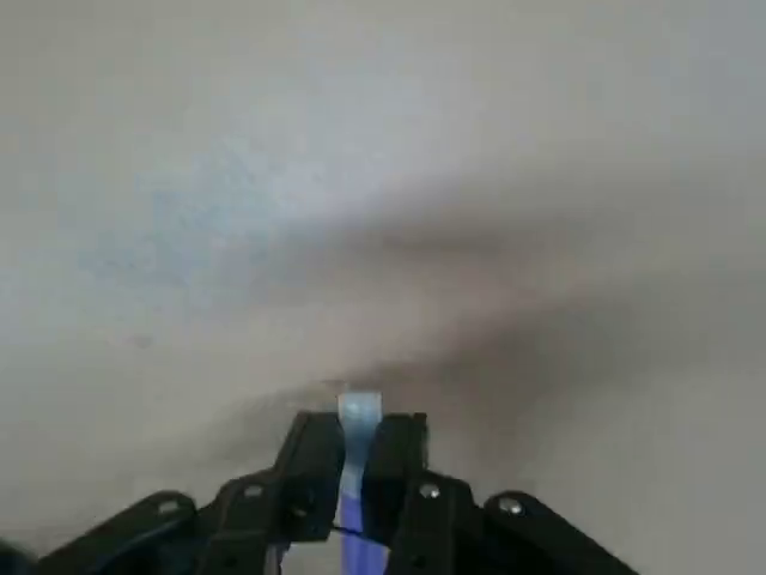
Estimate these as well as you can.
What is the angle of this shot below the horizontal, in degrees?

80°.

